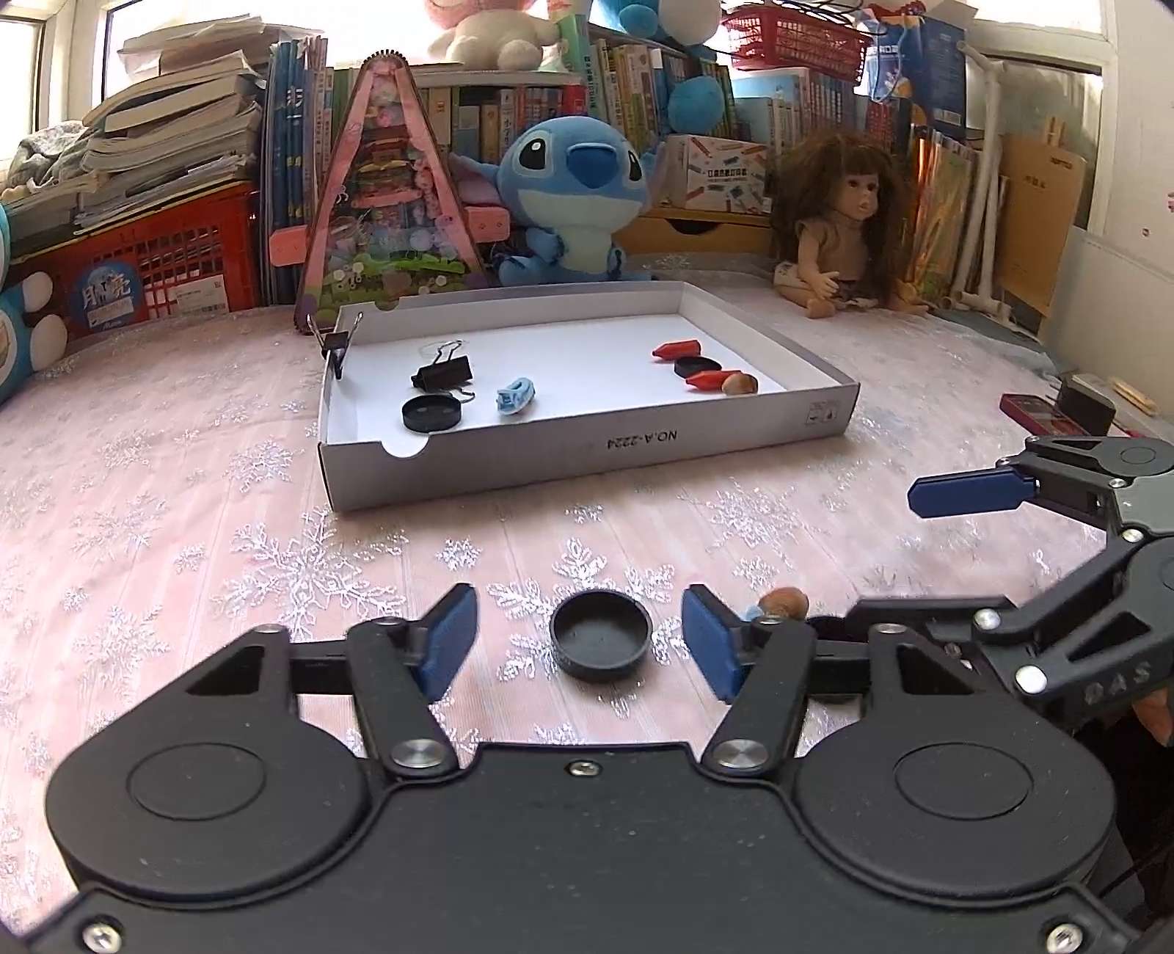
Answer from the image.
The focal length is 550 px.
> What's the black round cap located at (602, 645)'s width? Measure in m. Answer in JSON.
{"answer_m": 0.034}
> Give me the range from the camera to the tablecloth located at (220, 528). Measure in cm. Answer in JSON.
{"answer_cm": 21.2}
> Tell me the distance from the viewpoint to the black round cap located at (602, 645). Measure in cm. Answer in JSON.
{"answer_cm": 17.7}
